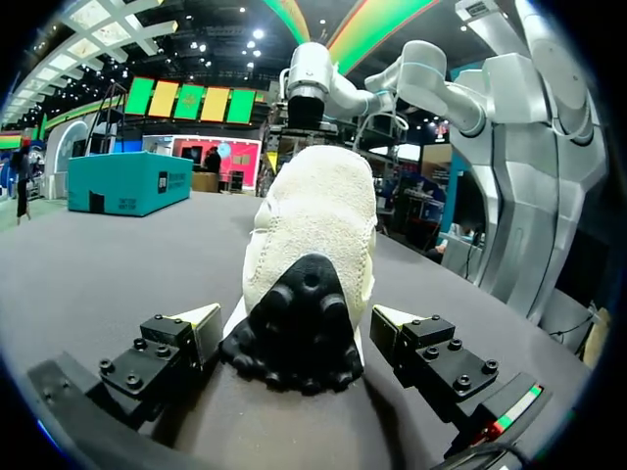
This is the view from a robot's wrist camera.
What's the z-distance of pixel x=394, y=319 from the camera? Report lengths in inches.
3.3 in
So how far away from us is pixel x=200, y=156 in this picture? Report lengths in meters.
4.773 m
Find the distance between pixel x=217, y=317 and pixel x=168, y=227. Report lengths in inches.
12.2 in
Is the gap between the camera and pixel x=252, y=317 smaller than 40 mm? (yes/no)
No
